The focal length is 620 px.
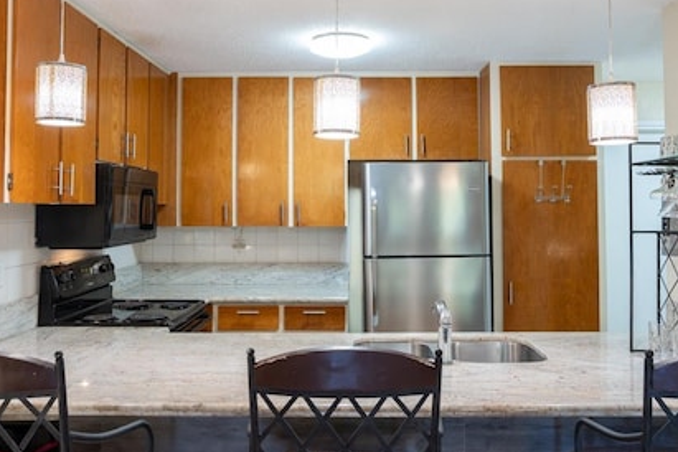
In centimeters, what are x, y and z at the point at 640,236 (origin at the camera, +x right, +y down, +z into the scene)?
(208, 7, 426)

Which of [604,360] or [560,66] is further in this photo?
[560,66]

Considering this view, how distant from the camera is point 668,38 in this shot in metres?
2.72

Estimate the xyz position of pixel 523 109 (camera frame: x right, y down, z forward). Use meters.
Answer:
(1.09, -0.69, 3.68)

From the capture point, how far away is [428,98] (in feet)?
13.0

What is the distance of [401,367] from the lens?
127 cm

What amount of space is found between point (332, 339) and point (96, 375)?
0.88 m

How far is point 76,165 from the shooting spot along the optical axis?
2.62 metres

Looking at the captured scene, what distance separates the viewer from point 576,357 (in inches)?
80.2

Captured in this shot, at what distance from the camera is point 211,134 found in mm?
4016

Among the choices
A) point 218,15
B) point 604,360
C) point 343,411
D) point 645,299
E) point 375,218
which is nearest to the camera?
point 343,411

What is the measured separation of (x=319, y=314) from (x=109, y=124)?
1552 mm

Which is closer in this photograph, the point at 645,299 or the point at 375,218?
the point at 375,218

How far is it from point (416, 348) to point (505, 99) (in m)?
1.96

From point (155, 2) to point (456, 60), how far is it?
1.76 meters

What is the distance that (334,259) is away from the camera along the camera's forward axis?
14.1ft

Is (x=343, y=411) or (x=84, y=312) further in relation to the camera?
(x=84, y=312)

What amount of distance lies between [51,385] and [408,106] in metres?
3.06

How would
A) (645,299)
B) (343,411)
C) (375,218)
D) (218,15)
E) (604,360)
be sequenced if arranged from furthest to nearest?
(645,299) → (375,218) → (218,15) → (604,360) → (343,411)

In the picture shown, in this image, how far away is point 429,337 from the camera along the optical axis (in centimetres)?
236

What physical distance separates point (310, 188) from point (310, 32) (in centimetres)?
112

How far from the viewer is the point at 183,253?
4349 millimetres

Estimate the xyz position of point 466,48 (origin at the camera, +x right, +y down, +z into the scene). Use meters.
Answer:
(0.70, -0.97, 3.42)
